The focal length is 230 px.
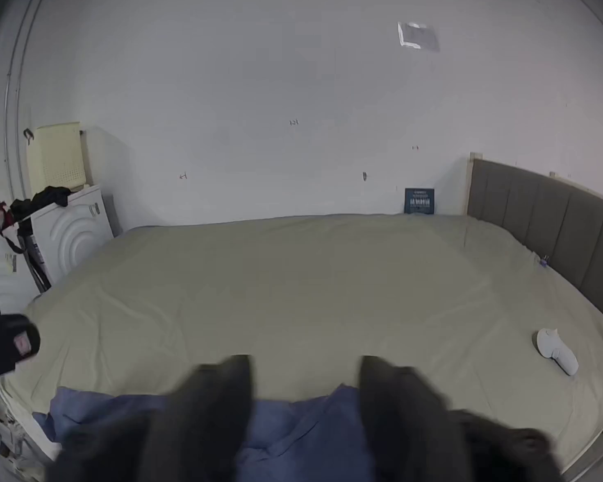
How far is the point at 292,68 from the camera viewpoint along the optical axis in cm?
94.0

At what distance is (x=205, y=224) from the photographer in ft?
3.813

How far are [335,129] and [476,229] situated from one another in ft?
2.624

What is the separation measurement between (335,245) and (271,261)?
0.226 m

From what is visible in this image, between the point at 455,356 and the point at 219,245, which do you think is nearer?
the point at 455,356

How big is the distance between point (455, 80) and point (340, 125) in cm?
71.6

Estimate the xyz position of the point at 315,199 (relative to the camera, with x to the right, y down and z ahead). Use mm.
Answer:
(69, -216, 1189)

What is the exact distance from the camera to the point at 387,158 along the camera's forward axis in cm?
108.5

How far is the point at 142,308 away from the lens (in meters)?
0.509

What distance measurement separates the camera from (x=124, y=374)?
317 mm

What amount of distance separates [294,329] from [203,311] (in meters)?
0.226

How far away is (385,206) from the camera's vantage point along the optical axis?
46.30 inches

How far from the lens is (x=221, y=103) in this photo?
1021mm

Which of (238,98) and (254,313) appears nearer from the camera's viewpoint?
(254,313)

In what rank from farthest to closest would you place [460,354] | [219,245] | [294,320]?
1. [219,245]
2. [294,320]
3. [460,354]

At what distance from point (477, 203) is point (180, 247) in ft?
4.559

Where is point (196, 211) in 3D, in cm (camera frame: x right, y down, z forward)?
(-60.5, -17.6, 125.2)

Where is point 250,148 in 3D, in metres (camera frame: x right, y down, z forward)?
(-0.257, -0.470, 1.107)

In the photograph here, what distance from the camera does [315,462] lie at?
178 millimetres

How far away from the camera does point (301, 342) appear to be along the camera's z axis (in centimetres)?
40.7

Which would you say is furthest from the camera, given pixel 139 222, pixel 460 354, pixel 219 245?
pixel 139 222

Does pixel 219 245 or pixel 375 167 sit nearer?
pixel 219 245

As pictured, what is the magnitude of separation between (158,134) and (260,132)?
617 millimetres
